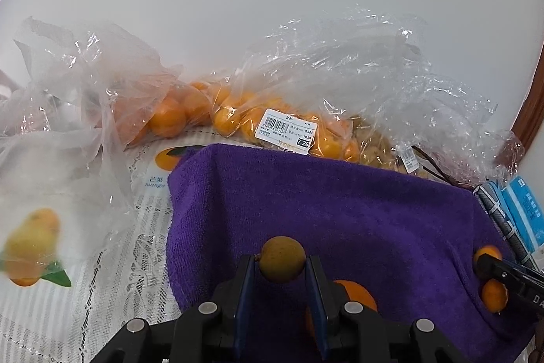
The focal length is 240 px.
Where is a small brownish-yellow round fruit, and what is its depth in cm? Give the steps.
Location: (282, 257)
Edges: (274, 282), (289, 237)
Size in pixels = sqrt((289 - 274)**2 + (282 - 237)**2) = 47 px
Physical size ~ 2.4 cm
Depth = focal length * physical size / size in pixels = 240 * 2.4 / 47 = 12.3 cm
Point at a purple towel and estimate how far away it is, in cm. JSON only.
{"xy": [403, 236], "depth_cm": 20.0}
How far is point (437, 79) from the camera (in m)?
0.278
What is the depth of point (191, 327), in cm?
6.6
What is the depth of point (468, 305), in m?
0.154
